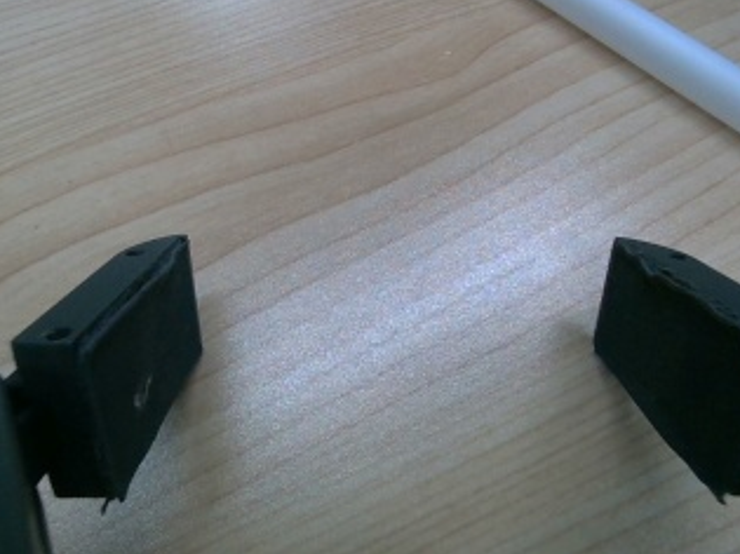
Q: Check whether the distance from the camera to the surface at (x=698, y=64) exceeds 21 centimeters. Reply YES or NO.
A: NO.
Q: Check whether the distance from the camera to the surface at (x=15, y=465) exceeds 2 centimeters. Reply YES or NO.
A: YES.
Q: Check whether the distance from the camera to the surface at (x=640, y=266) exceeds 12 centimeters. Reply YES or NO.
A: NO.
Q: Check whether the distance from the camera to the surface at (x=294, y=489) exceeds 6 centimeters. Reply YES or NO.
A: YES.
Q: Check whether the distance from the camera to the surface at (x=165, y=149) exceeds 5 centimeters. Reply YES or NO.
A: YES.
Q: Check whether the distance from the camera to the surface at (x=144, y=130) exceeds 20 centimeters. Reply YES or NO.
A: NO.
